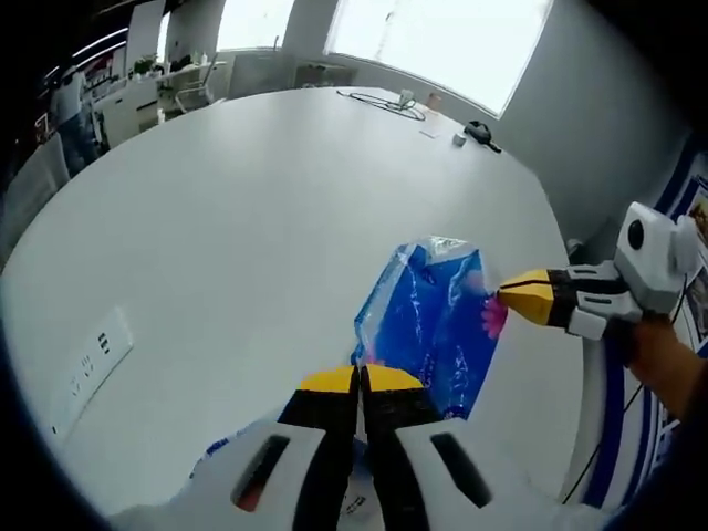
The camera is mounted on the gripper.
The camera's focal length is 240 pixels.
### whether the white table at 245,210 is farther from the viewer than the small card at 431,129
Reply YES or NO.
NO

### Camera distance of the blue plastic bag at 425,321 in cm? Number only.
14.1

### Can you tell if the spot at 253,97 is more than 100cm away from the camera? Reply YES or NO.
NO

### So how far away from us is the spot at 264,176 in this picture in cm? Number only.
32.7

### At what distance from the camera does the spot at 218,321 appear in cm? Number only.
18.2

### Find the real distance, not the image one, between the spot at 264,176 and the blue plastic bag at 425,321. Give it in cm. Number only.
31.7

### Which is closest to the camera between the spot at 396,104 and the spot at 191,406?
spot at 191,406

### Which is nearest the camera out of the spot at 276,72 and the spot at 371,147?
spot at 371,147

